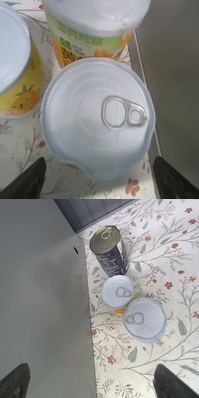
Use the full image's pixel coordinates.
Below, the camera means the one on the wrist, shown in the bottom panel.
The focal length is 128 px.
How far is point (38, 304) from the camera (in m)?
0.195
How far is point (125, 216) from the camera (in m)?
0.441
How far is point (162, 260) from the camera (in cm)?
32.4
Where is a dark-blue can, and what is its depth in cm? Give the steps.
Pixel: (110, 250)
Edges: (95, 257), (124, 246)
Size in the image = sqrt((124 - 95)^2 + (257 - 246)^2) = 31 px
True size ≈ 7.0 cm
Depth = focal length * true size / size in the image = 128 * 7.0 / 31 = 28.9 cm
